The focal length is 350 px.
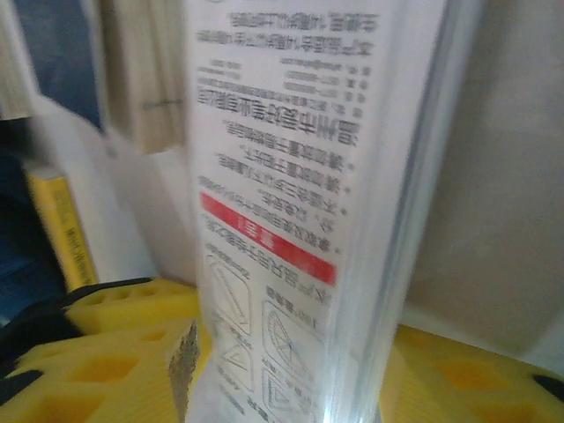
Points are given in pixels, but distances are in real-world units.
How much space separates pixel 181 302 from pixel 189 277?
0.044 feet

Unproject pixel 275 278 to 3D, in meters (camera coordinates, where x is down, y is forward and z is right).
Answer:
(0.017, 0.090, -0.001)

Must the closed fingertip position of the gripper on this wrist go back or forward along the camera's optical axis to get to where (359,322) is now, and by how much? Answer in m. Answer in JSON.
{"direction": "back", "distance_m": 0.020}

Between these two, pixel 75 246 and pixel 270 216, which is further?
pixel 75 246

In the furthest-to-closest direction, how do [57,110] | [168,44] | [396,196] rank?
[57,110], [168,44], [396,196]

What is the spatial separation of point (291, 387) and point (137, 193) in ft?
0.381

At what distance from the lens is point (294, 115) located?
0.231 feet

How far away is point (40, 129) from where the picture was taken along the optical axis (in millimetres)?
232

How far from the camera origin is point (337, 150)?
66mm

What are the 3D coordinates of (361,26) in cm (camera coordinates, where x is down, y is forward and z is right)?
(-3.1, 5.8, 1.4)

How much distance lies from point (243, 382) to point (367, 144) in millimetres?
101

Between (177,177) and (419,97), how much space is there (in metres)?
0.105

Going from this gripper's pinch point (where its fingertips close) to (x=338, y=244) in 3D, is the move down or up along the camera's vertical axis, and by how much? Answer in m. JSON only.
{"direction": "up", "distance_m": 0.027}

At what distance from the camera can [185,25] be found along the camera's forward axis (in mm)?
89

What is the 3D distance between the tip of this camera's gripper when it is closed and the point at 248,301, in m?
0.016

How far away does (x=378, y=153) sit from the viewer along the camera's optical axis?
6.1 centimetres

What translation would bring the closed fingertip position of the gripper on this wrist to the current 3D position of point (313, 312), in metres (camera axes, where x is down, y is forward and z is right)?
(-0.010, -0.011, 0.006)

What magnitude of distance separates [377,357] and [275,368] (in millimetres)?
38

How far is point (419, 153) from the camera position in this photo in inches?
2.33

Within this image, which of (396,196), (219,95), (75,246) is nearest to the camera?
(396,196)

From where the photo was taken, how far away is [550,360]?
7.0cm

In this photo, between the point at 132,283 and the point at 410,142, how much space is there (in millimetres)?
158

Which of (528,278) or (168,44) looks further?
(168,44)

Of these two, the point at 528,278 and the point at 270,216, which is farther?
the point at 270,216

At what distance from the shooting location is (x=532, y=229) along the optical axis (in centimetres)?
6.3

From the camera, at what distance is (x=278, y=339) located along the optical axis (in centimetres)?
9.7

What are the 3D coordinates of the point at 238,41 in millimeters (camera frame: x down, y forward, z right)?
(-38, 77, -9)
